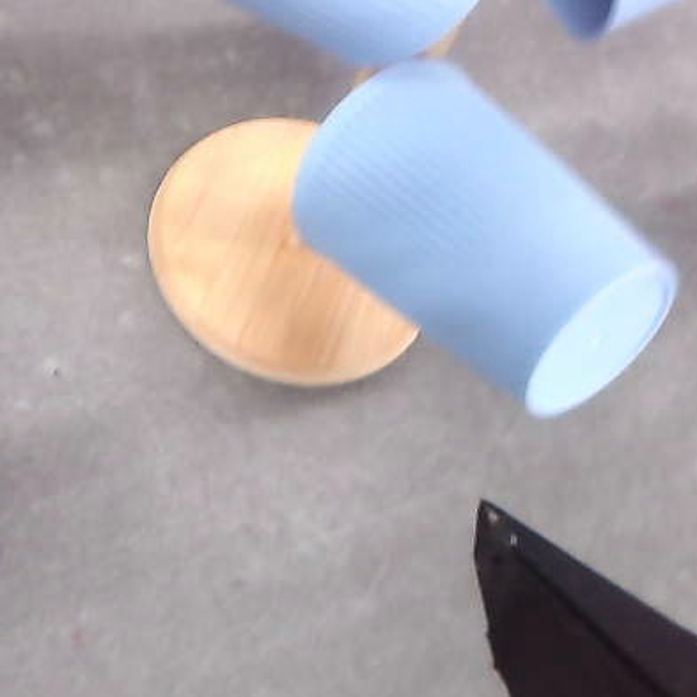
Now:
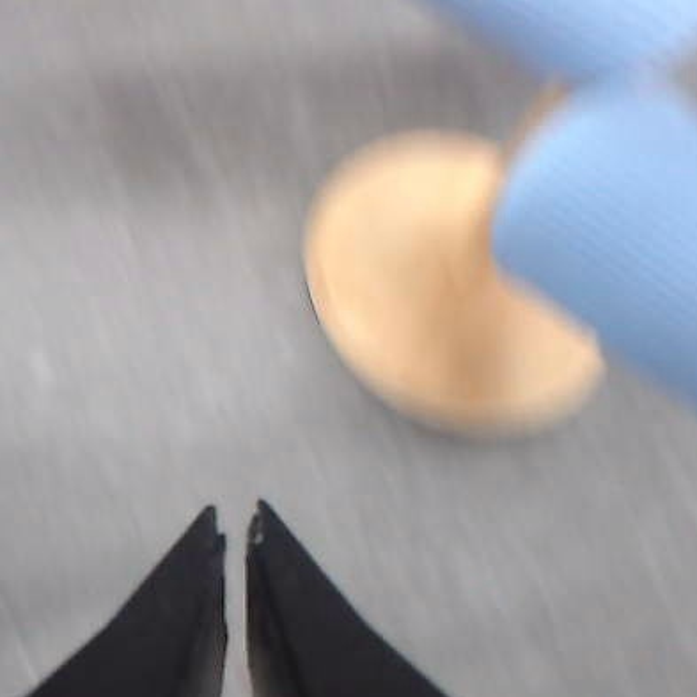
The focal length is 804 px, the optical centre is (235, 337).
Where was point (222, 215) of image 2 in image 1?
[61, 190]
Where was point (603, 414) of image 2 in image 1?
[430, 368]
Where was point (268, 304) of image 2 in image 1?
[108, 275]
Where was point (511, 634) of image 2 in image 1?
[341, 577]
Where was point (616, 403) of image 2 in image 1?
[442, 358]
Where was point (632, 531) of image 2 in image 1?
[455, 475]
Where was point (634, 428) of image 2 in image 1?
[458, 380]
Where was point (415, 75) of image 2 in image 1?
[256, 54]
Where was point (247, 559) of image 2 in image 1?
on the gripper
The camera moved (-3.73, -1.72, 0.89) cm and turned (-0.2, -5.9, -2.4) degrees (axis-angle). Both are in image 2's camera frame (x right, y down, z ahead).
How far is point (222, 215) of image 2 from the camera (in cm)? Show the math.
Same point in image 1: (61, 190)
Lens distortion: small
Without the rotation = (61, 190) rotated by (0.2, 5.9, 2.4) degrees = (152, 184)
Disparity in x = 152 - 222 = -70 px
Pixels from centre = 152 - 235 = -83 px
Depth = (focal length * move right - pixels from centre * move ahead) / disparity = (804 * (-3.73) - (-83) * 0.89) / (-70) = (-2998.92 - (-73.87)) / (-70) = -2925.05 / (-70) = 41.8 cm
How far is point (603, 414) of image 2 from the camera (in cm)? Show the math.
Same point in image 1: (430, 368)
Lens distortion: small
Without the rotation = (430, 368) rotated by (0.2, 5.9, 2.4) degrees = (519, 376)
Disparity in x = 519 - 603 = -84 px
Pixels from centre = 519 - 235 = 284 px
Depth = (focal length * move right - pixels from centre * move ahead) / disparity = (804 * (-3.73) - 284 * 0.89) / (-84) = (-2998.92 - 252.76) / (-84) = -3251.68 / (-84) = 38.7 cm
